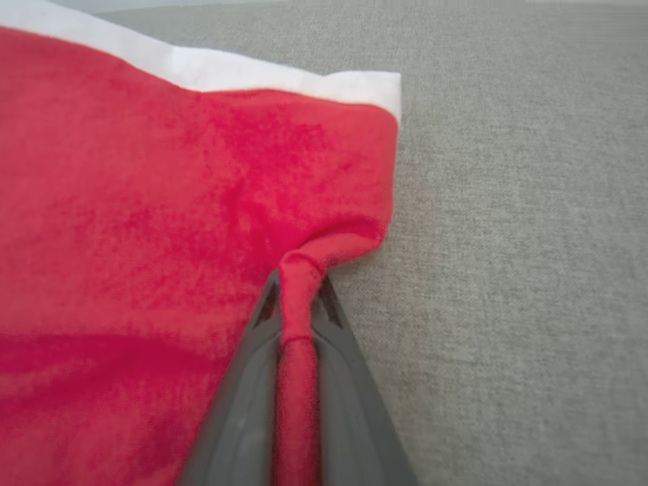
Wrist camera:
Q: If I'm looking through this camera, how far away is pixel <518, 38>?
[A] 7.4 in
[B] 4.1 in
[C] 2.3 in
A: [A]
Q: Which has the lower depth value, pixel <481, 448> or pixel <304, 28>?
[A] pixel <481, 448>
[B] pixel <304, 28>
A: [A]
Q: From where the camera stands, is pixel <472, 466> or pixel <632, 237> closer?
[A] pixel <632, 237>
[B] pixel <472, 466>
A: [B]
Q: Less than 8 in from the camera: is that where pixel <640, 234> is?
[A] Yes
[B] No
A: [A]
Q: If I'm looking through this camera, how far away is pixel <505, 114>?
[A] 2.9 in
[B] 5.7 in
A: [B]
